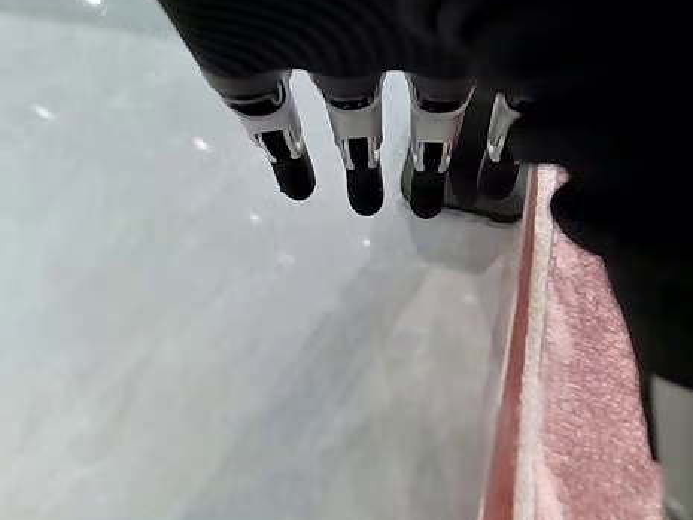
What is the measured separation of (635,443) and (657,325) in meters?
0.19

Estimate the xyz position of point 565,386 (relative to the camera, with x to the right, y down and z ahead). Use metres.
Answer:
(0.105, 0.061, 0.212)

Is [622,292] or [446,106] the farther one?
[446,106]

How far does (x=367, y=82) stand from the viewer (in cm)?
12.1

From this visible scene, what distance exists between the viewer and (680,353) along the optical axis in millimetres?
56

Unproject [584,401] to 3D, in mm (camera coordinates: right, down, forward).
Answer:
(113, 68, 209)

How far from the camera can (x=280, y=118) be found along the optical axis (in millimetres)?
136

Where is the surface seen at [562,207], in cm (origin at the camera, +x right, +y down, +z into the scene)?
(3.2, -0.8, 6.7)

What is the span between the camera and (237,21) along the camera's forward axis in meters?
0.08

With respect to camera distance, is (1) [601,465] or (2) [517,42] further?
(1) [601,465]

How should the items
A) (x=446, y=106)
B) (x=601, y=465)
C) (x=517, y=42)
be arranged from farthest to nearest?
(x=601, y=465)
(x=446, y=106)
(x=517, y=42)

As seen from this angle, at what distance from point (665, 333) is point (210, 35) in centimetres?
8.9

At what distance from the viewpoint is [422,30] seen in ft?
0.22

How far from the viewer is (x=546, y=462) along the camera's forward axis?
0.20 meters

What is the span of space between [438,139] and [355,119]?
1.15 inches

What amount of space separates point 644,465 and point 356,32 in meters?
0.22

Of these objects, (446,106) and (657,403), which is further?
(446,106)

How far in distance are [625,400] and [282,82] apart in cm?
20.4

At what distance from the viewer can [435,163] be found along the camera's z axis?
164mm

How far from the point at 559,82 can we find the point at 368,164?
0.360ft

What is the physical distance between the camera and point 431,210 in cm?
19.4

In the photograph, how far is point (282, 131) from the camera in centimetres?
14.2

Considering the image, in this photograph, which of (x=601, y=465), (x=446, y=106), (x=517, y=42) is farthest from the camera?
(x=601, y=465)
